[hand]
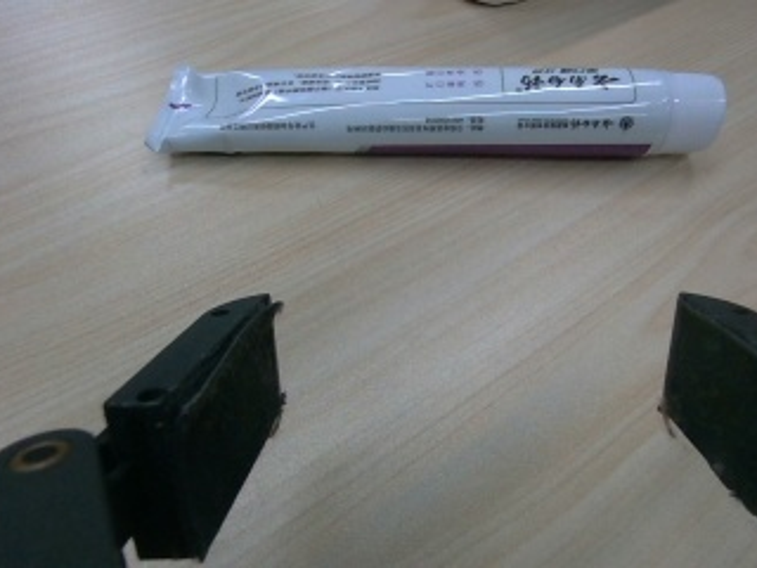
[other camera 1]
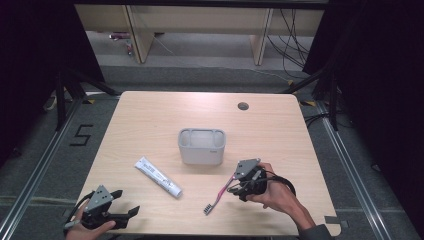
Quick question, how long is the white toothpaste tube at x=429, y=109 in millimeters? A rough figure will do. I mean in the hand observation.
199 millimeters.

